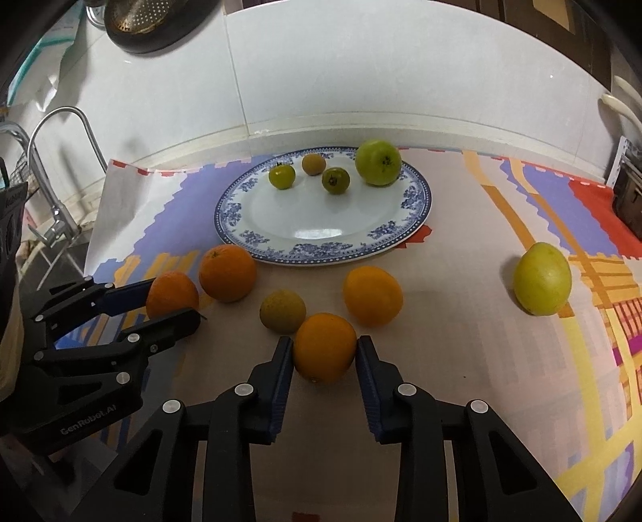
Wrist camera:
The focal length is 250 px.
How big is the depth gap between the spot at pixel 156,164 and the spot at pixel 157,395? A rough figure will do.
20 cm

Depth to the spot at pixel 244,255, please. A rough figure will do.
16 cm

Is the spot at pixel 391,68 located more distant from the camera compared to the spot at pixel 169,166?
Nope

Tell me whether the spot at pixel 171,365 is closer to the camera than the spot at pixel 118,225.
Yep

Q: distance between the spot at pixel 118,225 and the spot at pixel 171,365? A rough figure will do.
29 cm

